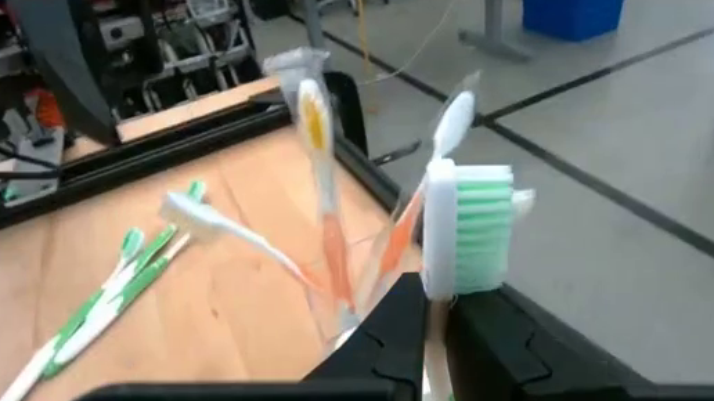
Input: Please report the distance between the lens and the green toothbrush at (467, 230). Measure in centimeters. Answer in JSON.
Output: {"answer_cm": 8.3}
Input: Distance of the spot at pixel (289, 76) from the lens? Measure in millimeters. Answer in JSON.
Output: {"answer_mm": 191}
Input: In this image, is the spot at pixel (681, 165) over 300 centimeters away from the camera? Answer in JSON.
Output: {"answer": false}
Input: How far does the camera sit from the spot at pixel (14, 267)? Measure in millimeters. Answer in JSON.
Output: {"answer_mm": 443}
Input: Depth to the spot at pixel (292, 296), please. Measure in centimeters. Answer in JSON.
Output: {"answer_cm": 35.1}
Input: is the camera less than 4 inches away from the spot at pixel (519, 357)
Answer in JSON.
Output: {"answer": true}
